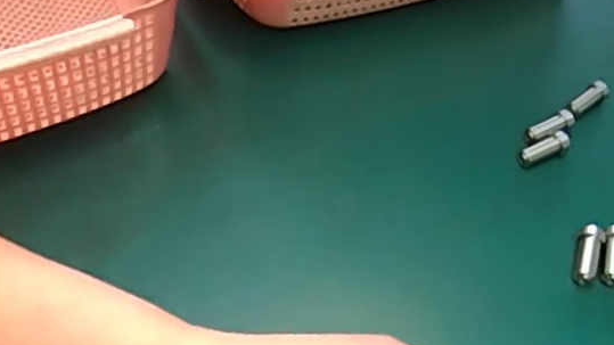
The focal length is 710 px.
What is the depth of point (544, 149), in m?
0.349
